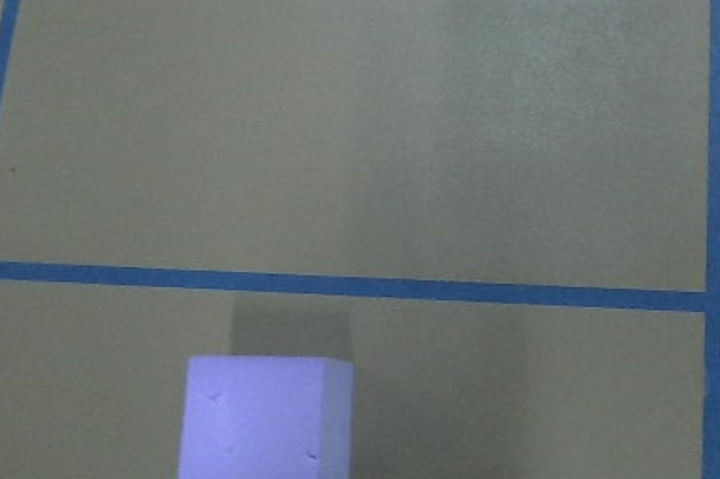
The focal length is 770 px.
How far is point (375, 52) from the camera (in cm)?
42.3
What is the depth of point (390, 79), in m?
0.42
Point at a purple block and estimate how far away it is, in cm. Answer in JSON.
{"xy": [266, 424], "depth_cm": 33.1}
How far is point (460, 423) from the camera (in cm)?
38.4
